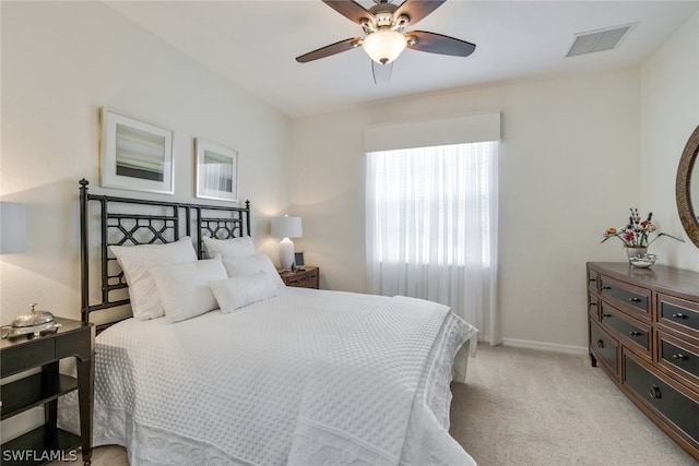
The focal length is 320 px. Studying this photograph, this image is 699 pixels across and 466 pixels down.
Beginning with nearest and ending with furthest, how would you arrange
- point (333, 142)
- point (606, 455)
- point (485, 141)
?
point (606, 455) → point (485, 141) → point (333, 142)

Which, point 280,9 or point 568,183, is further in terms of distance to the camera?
point 568,183

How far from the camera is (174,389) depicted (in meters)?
1.60

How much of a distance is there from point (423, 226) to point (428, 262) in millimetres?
424

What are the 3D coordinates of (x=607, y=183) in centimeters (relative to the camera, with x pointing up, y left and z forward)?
(48, -252, 313)

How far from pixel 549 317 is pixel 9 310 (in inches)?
168

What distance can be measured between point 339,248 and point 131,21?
2.95 metres

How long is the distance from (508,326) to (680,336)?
180 centimetres

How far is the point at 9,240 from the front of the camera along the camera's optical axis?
1.46m

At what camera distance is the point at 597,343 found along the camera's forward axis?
109 inches

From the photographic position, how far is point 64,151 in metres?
2.00

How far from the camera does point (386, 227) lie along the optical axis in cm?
392

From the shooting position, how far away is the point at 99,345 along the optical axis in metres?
1.86

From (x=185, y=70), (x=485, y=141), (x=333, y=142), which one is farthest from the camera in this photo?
(x=333, y=142)

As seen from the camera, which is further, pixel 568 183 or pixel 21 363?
pixel 568 183

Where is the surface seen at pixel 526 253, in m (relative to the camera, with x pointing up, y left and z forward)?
(-0.22, -1.88, 3.39)

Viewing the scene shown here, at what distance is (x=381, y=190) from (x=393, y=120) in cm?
85

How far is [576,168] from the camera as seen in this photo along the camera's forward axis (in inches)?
127

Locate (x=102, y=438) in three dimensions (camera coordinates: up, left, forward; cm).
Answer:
(-116, 140, 181)

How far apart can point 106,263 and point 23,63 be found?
1233mm

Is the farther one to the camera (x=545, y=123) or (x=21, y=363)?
(x=545, y=123)

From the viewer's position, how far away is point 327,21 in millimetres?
2338

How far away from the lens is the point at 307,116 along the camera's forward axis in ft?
14.2
